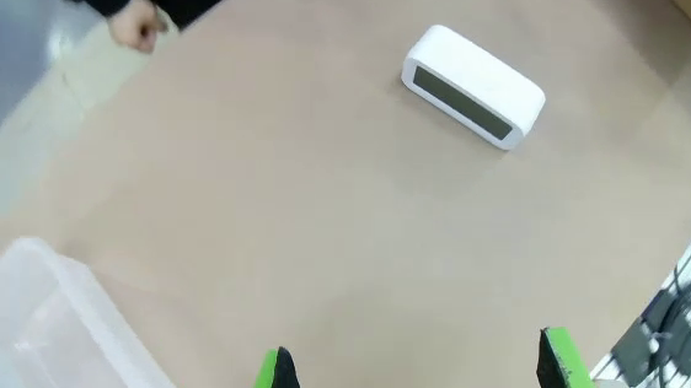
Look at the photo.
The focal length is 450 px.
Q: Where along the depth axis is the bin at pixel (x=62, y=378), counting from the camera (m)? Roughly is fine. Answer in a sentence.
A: Seen from the camera, the bin at pixel (x=62, y=378) lies at a depth of 0.39 m.
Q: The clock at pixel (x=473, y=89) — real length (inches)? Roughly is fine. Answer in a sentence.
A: The true length of the clock at pixel (x=473, y=89), not its pixel size, is 5 in.
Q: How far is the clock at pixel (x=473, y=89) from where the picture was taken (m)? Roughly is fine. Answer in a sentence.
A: The estimated depth of the clock at pixel (x=473, y=89) from the camera is 0.39 m.
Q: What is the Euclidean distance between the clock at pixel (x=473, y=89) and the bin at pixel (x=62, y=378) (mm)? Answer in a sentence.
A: A straight line from the clock at pixel (x=473, y=89) to the bin at pixel (x=62, y=378) would be 545 mm long.
